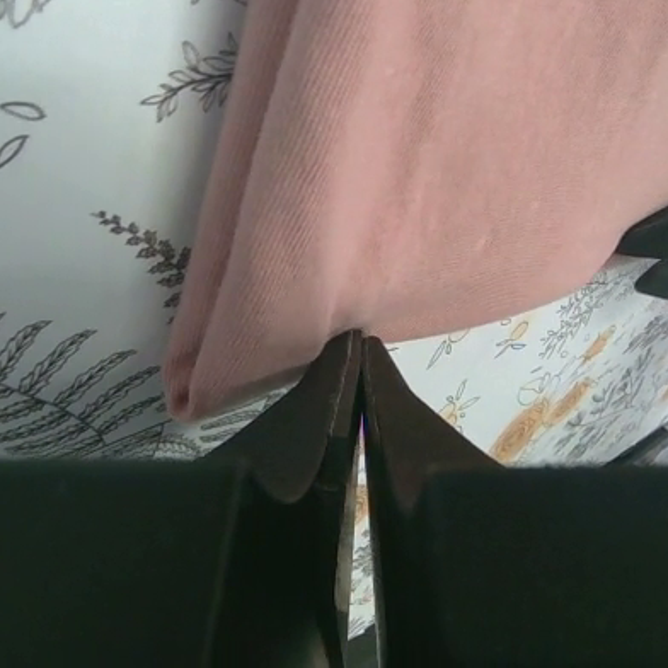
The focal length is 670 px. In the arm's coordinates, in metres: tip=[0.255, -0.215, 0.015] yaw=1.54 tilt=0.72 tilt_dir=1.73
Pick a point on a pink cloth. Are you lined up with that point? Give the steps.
Pink cloth: pixel (508, 50)
Going straight down, the gripper lands at: (353, 344)
Error right in the image ≈ 0.040 m
Error up in the image ≈ 0.057 m
Image right, in the arm's axes = (cos(yaw), sin(yaw)) = (cos(1.54), sin(1.54)) = (0.031, 1.000)
Image up, in the arm's axes = (-sin(yaw), cos(yaw)) = (-1.000, 0.031)
Move = error right × image right + error up × image up = 0.040 × (0.031, 1.000) + 0.057 × (-1.000, 0.031) = (-0.056, 0.042) m
Goal = tip + move = (0.255, -0.215) + (-0.056, 0.042) = (0.199, -0.173) m
Distance to move = √((-0.056)² + 0.042²) = 0.070 m
Lined up (within 0.02 m)? 0.070 ≥ 0.02, so no
